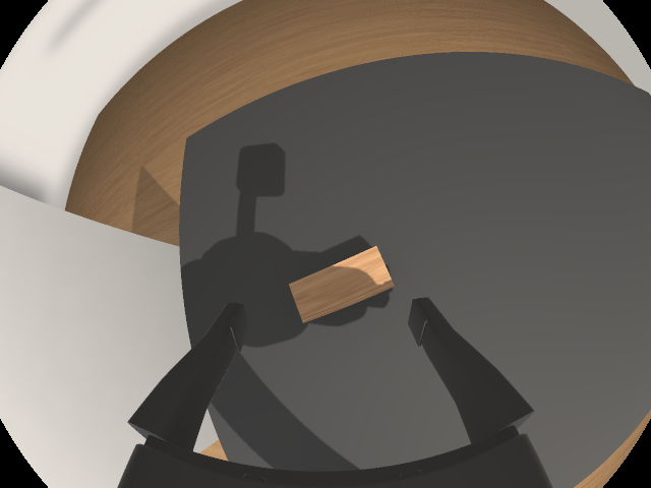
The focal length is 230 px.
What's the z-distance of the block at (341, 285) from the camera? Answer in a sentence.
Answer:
The block at (341, 285) has a depth from the camera of 13.6 cm.
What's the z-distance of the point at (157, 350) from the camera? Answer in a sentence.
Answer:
The point at (157, 350) has a depth from the camera of 41.4 cm.
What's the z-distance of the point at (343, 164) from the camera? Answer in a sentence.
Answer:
The point at (343, 164) has a depth from the camera of 17.7 cm.
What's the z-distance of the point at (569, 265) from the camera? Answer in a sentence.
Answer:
The point at (569, 265) has a depth from the camera of 11.3 cm.
